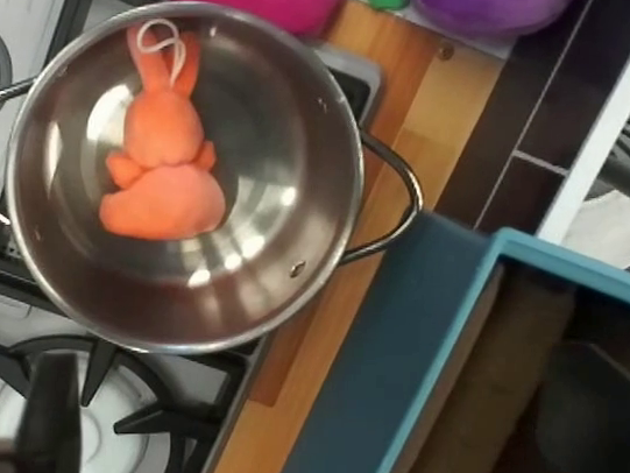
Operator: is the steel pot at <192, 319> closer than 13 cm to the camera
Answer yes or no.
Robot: No
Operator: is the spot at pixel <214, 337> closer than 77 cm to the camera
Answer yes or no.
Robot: Yes
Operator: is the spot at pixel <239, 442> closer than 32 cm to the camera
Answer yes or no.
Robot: No
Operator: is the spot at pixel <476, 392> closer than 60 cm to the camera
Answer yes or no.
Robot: Yes
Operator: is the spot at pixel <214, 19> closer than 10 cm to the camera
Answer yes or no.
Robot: No
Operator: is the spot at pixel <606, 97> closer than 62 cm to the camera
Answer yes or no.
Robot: Yes
